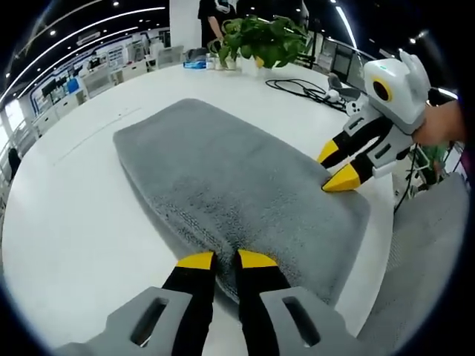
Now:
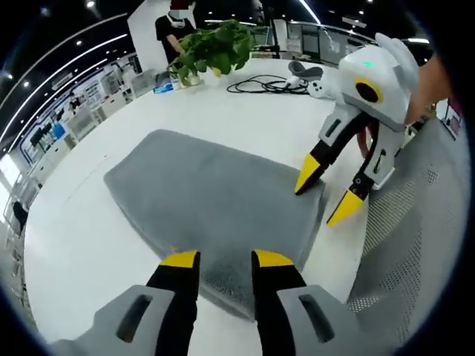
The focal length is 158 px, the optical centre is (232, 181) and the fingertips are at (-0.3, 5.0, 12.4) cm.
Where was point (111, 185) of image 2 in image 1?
[120, 144]
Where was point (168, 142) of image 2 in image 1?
[197, 113]
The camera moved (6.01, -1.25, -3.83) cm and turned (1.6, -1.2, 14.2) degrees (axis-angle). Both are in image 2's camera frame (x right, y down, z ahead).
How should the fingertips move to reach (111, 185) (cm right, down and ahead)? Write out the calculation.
Match in image 1: (120, 144)
Lens distortion: too large to triangulate
Estimated depth ≈ 23.3 cm
Right of the camera ≈ -22.7 cm
Down from the camera ≈ 0.8 cm
Offset = (right, down, depth) - fingertips = (-22.7, 0.8, 23.3) - (-0.3, 5.0, 12.4) = (-22.4, -4.2, 10.9) cm
Is that point where the fingertips would close? no
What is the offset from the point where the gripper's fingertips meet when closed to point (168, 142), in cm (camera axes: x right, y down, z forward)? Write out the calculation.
Match in image 1: (197, 113)
Lens distortion: too large to triangulate
Estimated depth ≈ 28.9 cm
Right of the camera ≈ -12.6 cm
Down from the camera ≈ -7.6 cm
Offset = (right, down, depth) - fingertips = (-12.6, -7.6, 28.9) - (-0.3, 5.0, 12.4) = (-12.3, -12.6, 16.5) cm
Is that point where the fingertips would close? no
